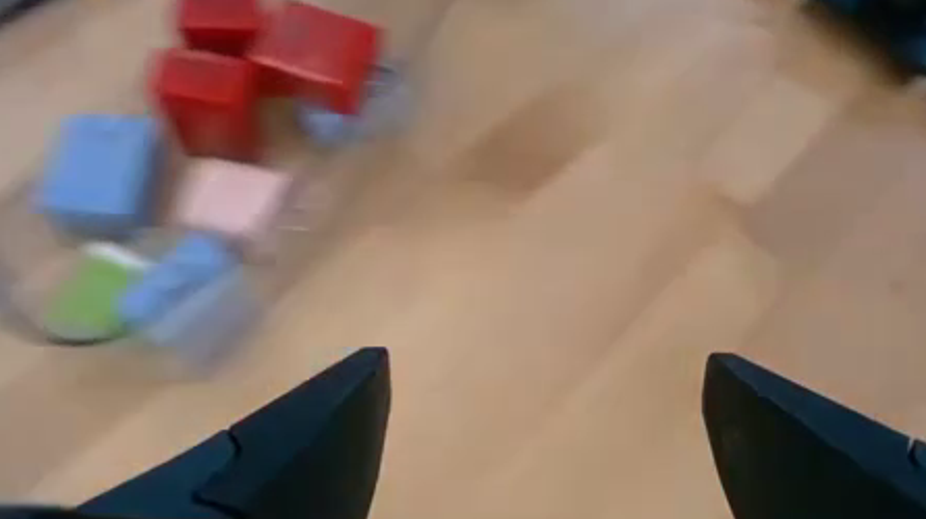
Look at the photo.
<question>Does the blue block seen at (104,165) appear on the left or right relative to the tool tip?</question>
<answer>left</answer>
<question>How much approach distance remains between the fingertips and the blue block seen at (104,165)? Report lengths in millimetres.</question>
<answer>roughly 229 mm</answer>
